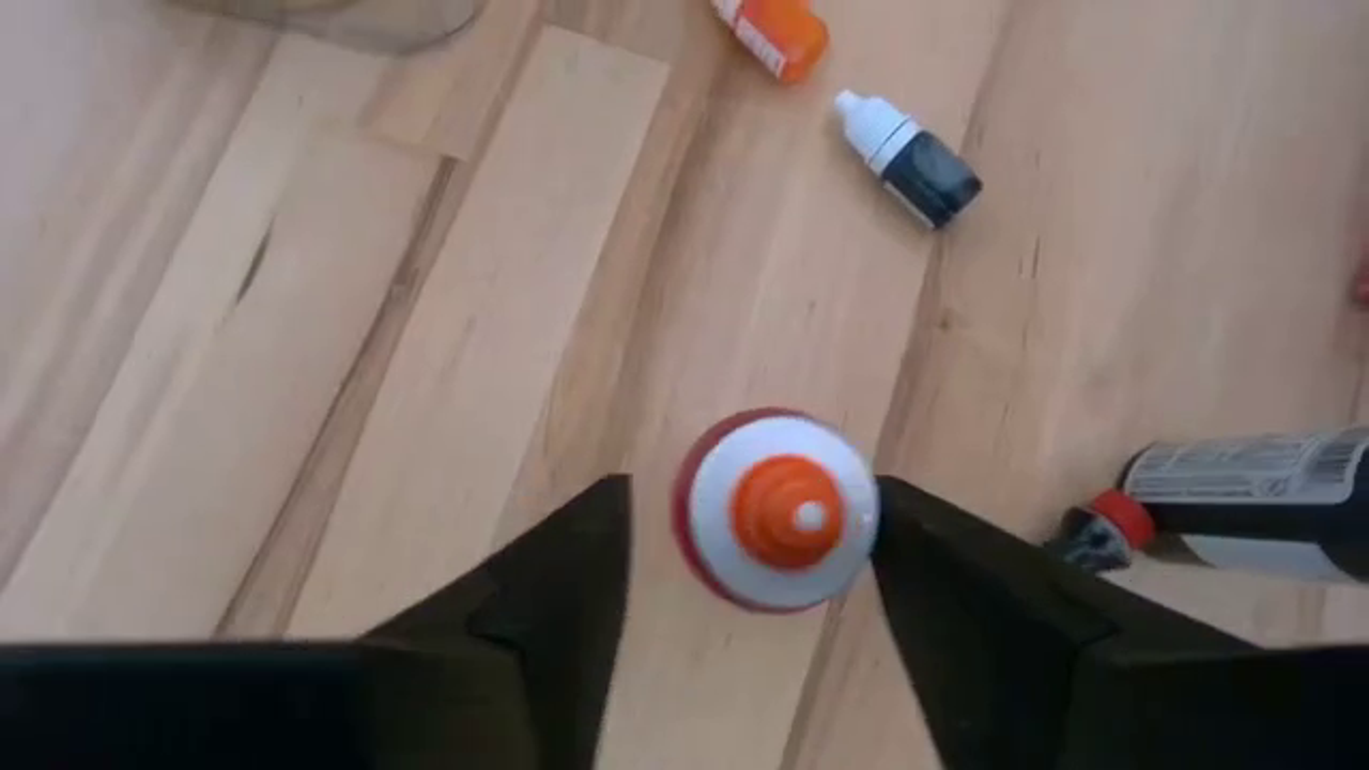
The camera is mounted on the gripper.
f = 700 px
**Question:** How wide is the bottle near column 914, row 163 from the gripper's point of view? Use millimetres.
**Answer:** 17 millimetres

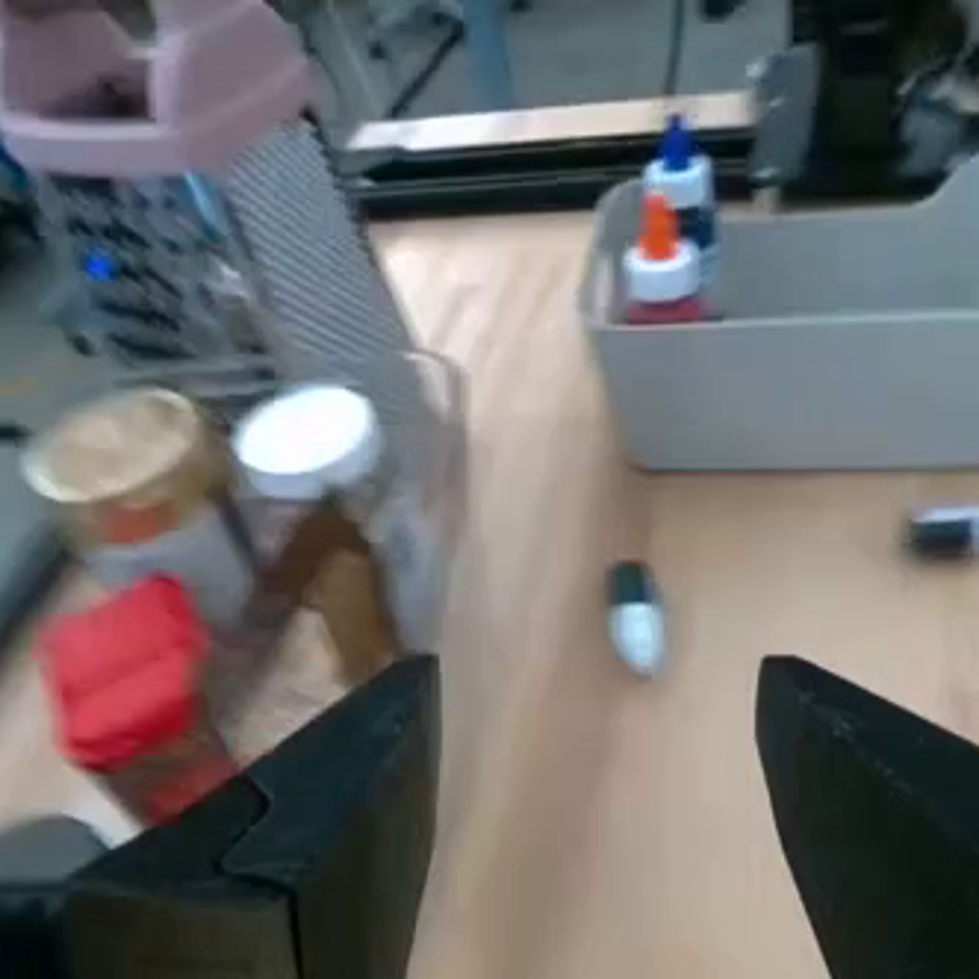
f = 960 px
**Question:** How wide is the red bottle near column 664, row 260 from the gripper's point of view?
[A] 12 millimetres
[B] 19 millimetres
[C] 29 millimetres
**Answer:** [C]

